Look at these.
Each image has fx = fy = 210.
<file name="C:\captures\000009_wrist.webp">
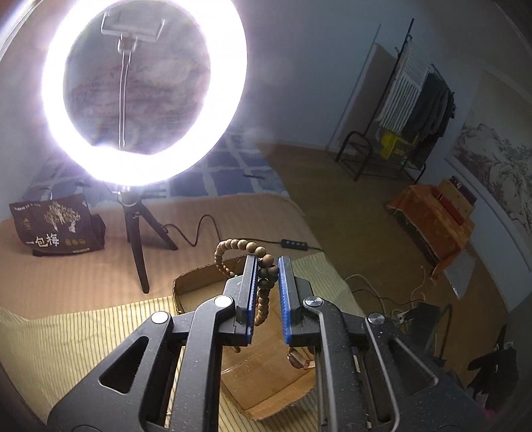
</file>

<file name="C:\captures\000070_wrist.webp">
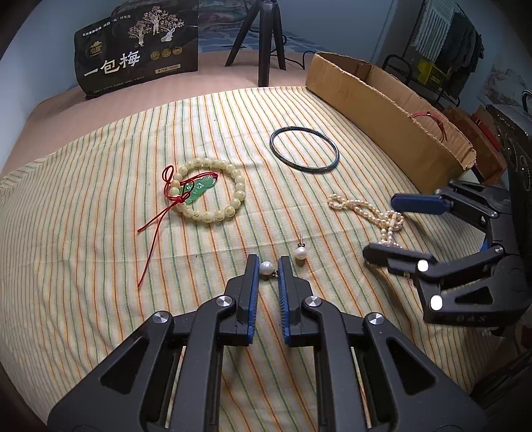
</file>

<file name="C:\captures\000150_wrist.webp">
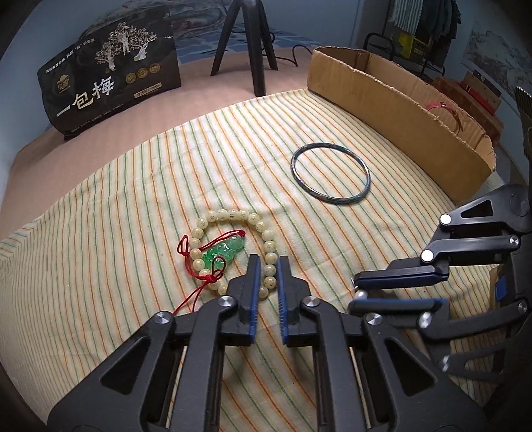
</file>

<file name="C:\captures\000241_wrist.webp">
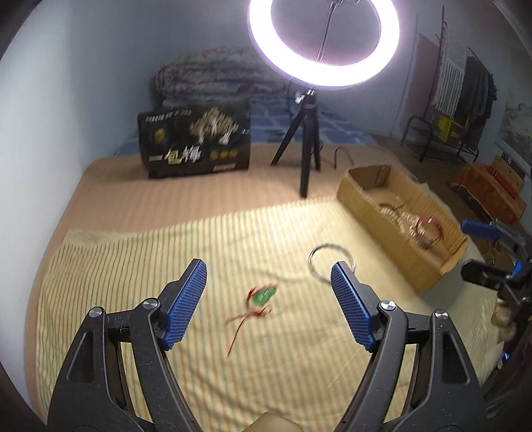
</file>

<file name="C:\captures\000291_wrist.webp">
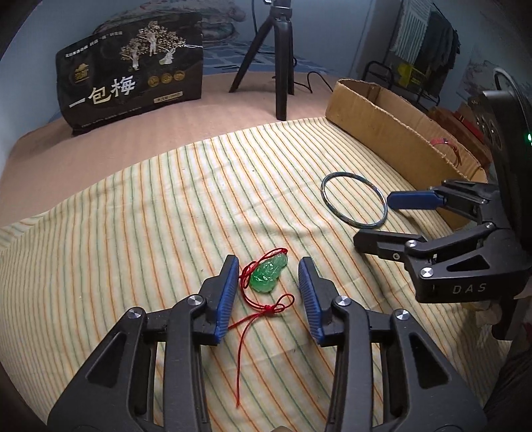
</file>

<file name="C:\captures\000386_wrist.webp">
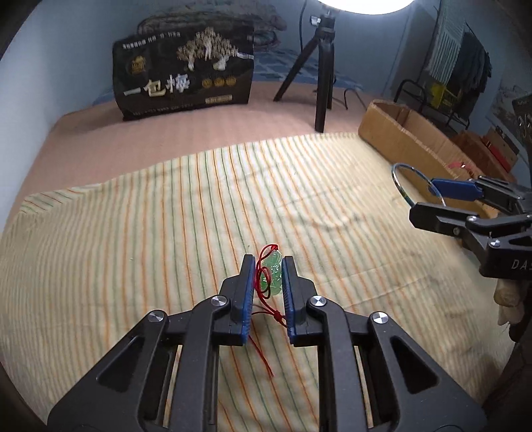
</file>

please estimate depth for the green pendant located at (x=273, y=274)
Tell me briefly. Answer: I'd estimate 0.116 meters.
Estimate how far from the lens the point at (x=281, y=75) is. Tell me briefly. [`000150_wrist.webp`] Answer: Approximately 0.293 meters.
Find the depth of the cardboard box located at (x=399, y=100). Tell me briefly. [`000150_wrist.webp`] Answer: Somewhere near 0.148 meters.
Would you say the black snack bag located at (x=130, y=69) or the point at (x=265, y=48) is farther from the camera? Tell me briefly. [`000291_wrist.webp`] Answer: I think the point at (x=265, y=48).
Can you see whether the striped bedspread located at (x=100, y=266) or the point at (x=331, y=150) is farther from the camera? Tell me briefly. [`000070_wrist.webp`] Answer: The point at (x=331, y=150) is the more distant one.
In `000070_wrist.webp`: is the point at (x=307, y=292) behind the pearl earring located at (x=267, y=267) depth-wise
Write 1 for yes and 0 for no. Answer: 0
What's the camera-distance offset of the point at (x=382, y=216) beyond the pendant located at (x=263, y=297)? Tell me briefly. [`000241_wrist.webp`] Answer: Just about 0.040 meters.
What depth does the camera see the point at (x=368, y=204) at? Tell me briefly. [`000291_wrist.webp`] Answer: About 0.179 meters from the camera.
